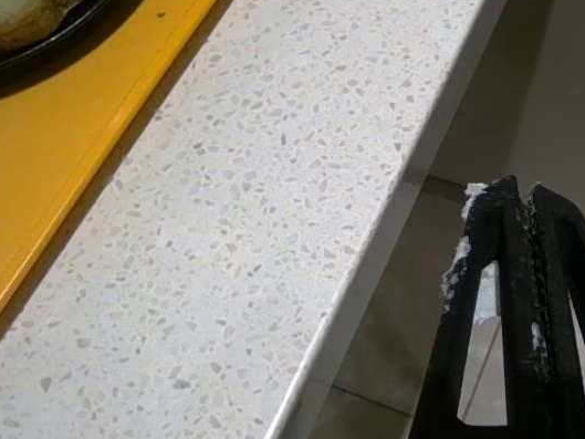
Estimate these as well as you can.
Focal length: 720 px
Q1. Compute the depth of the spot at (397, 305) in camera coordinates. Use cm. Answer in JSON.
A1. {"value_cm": 114.7}

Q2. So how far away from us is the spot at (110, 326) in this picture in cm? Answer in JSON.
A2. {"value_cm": 27.6}

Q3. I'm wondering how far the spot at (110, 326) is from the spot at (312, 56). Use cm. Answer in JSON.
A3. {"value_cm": 13.3}

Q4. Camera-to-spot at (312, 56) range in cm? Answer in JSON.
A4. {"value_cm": 31.2}

